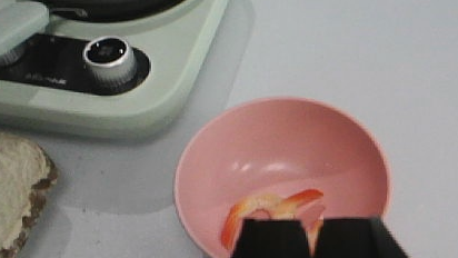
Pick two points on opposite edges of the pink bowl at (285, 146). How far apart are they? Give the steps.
Physical size: about 13.2 cm
Edge pixels: (175, 201), (375, 140)
Size in the image = sqrt((375 - 175)^2 + (201 - 140)^2) = 209 px
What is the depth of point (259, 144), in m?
0.387
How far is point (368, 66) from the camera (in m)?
0.486
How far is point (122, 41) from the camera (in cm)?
38.5
